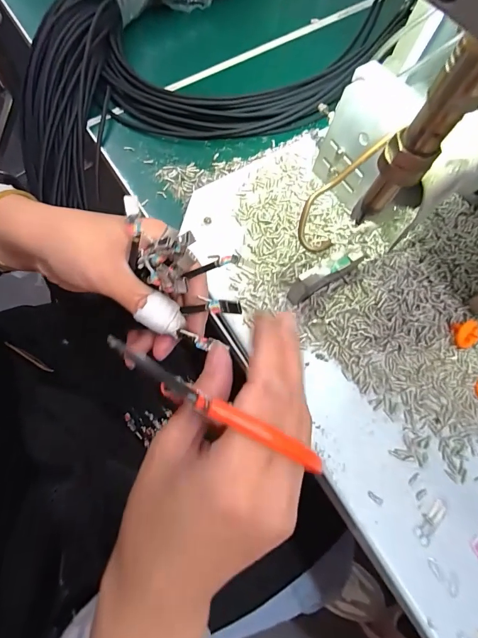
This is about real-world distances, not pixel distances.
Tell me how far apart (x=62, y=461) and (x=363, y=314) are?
26.2 centimetres

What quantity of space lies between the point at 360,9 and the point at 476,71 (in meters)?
0.420

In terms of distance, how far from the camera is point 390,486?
0.247 m

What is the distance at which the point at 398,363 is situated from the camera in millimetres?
268

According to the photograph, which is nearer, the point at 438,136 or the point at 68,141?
the point at 438,136

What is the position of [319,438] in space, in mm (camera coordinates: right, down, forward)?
(50, 74, 249)

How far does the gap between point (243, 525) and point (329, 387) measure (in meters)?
0.133

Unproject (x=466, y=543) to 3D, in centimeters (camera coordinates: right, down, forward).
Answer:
(13.4, 13.0, 24.3)

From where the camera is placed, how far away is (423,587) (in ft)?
0.766

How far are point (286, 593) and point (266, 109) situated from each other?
0.506 m

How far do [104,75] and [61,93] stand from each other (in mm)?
47

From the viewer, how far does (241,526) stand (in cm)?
14.6

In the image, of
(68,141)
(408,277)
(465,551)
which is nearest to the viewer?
(465,551)

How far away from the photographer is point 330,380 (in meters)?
0.262

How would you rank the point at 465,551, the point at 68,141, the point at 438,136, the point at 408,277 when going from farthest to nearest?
the point at 68,141 > the point at 408,277 > the point at 465,551 > the point at 438,136

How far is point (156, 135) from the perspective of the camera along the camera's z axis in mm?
321

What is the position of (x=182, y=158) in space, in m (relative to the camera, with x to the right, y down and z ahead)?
(-0.052, -0.148, 0.317)

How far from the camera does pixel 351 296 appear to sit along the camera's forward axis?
264 millimetres

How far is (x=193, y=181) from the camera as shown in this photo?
309 millimetres

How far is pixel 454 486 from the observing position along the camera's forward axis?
0.251m

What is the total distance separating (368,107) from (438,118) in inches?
4.99

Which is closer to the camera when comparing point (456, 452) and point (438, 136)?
point (438, 136)

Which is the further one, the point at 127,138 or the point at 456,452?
the point at 127,138
